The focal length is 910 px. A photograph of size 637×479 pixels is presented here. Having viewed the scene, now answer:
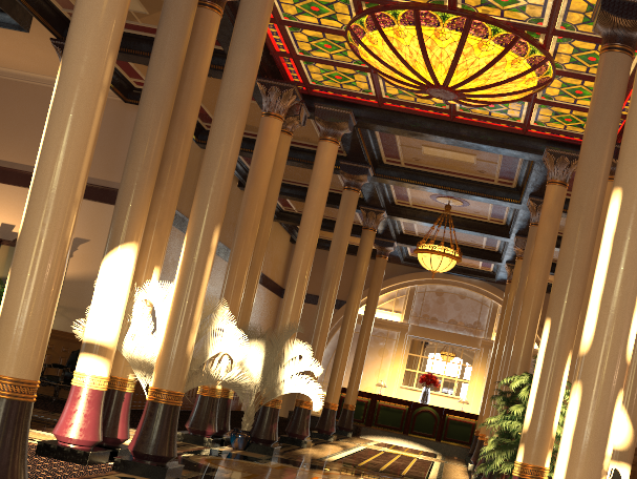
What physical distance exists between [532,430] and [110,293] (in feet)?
15.3

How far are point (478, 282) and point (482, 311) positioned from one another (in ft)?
3.35

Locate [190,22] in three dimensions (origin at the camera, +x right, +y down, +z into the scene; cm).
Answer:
(-139, -233, 1052)

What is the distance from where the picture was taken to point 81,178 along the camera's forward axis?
6654 millimetres

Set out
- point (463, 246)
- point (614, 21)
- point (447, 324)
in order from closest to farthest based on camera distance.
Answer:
point (614, 21) < point (463, 246) < point (447, 324)

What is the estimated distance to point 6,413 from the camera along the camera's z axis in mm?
6305

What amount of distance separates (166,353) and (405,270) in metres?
22.4

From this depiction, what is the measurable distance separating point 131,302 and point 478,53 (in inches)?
209

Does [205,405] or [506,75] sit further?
[205,405]

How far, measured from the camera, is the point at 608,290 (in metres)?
5.86

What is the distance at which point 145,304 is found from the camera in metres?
10.4

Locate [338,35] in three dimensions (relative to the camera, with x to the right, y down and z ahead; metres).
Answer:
(0.28, -2.83, 13.28)

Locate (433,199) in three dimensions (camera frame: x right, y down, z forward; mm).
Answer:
(2778, -962, 21992)

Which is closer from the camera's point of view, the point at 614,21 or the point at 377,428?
the point at 614,21

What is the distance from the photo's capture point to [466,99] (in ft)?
42.7

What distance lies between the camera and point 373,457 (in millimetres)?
19261

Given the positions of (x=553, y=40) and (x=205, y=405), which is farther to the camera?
(x=205, y=405)

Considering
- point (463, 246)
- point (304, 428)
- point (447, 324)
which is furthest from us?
point (447, 324)

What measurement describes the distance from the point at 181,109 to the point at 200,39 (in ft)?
2.84

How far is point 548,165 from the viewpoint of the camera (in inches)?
600

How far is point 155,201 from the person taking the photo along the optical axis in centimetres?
1094

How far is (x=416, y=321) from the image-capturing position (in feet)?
102

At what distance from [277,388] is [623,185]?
376 inches
